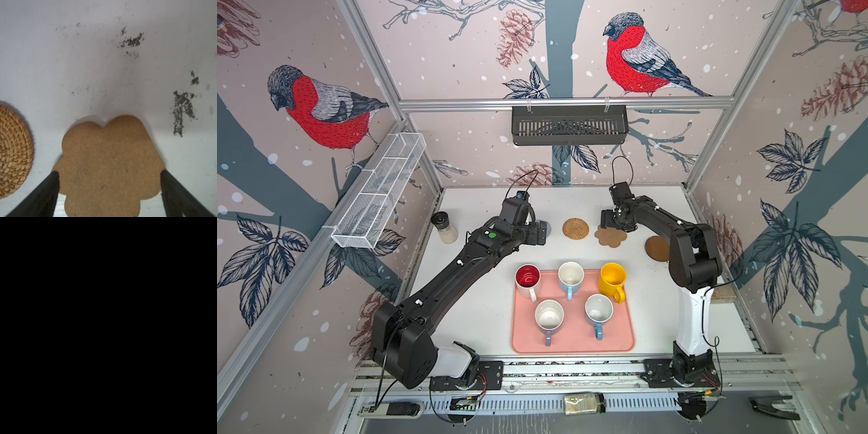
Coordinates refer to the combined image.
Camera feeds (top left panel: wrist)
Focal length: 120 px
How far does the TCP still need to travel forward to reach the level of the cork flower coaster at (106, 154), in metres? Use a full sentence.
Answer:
The axial distance from the jaws to the cork flower coaster at (106, 154) is 0.036 metres.
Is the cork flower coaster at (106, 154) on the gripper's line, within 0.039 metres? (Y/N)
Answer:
Y.
